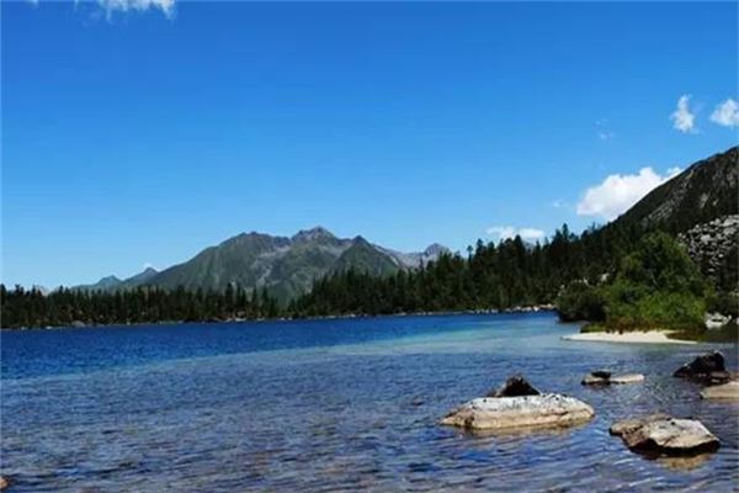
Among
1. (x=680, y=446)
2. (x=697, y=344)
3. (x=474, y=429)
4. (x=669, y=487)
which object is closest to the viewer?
(x=669, y=487)

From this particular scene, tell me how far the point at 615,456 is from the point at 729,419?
8048mm

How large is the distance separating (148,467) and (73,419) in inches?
650

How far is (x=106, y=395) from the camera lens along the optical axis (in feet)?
175

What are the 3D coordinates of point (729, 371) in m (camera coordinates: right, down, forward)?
(19.51, 6.77, 44.59)

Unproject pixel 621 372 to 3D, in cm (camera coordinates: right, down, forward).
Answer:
(1506, 755, 4922)

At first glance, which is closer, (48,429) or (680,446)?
(680,446)

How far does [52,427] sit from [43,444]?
5.87m

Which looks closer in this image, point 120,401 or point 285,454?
point 285,454

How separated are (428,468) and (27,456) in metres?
15.6

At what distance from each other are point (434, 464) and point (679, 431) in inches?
289

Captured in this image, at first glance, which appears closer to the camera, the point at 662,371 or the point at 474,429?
the point at 474,429

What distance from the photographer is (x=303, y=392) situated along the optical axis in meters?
48.1

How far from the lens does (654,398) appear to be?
121 ft

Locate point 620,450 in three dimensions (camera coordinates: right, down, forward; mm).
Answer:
(7554, 6144, 24812)

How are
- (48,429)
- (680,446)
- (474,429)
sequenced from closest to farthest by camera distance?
(680,446)
(474,429)
(48,429)

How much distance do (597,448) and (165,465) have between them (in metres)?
13.7

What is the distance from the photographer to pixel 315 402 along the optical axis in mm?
42344

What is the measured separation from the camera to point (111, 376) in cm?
7100

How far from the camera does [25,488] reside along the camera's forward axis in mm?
24109

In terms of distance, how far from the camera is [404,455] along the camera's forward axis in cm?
2595

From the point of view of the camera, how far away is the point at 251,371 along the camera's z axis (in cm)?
6925

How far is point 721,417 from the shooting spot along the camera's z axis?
30328mm
